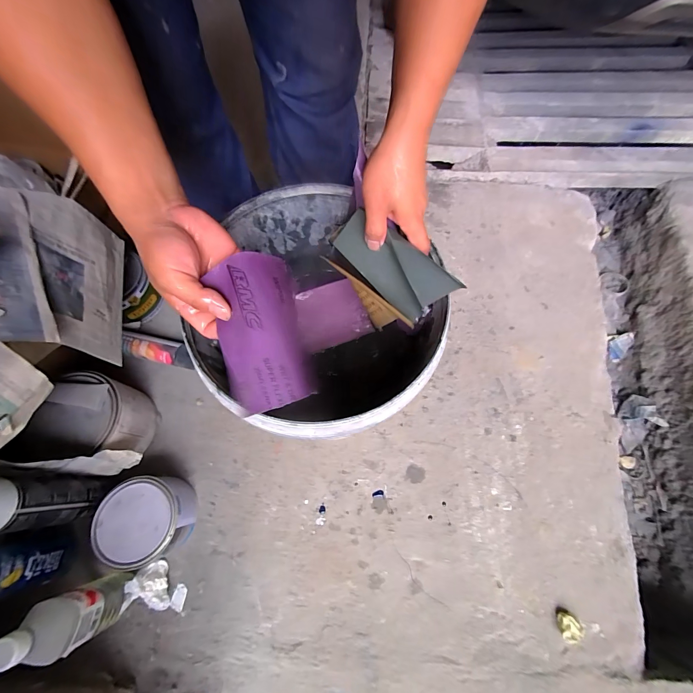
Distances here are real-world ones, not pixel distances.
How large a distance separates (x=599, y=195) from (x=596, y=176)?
0.223 metres

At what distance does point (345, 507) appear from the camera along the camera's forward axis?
623 millimetres

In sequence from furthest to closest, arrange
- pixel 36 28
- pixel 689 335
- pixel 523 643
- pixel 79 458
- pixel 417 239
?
pixel 689 335, pixel 523 643, pixel 79 458, pixel 417 239, pixel 36 28

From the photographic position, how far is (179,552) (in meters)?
0.585

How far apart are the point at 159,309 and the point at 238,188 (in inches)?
14.38

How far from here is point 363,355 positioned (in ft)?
1.736

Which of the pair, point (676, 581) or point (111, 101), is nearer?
point (111, 101)

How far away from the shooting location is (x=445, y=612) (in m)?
0.565

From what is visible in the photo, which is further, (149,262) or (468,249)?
(468,249)

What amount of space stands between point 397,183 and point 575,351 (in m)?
0.679

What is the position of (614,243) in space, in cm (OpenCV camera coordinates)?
(90.2, -34.6, 108.2)

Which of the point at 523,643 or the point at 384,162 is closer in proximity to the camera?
the point at 384,162

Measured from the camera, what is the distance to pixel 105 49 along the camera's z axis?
24.2 centimetres

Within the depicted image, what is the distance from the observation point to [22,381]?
0.360m

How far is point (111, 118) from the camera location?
254 mm

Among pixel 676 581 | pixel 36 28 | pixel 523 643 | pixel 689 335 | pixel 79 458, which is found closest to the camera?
pixel 36 28

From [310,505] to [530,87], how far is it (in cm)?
151.1

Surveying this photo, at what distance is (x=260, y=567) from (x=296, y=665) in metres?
0.160

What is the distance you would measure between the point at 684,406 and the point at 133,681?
4.185ft

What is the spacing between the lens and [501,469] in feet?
2.148

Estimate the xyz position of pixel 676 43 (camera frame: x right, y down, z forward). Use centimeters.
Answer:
(119.7, -110.0, 116.5)

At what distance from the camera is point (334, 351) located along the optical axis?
1.745 feet

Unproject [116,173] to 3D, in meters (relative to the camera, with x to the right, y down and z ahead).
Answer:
(-0.189, -0.143, 0.264)
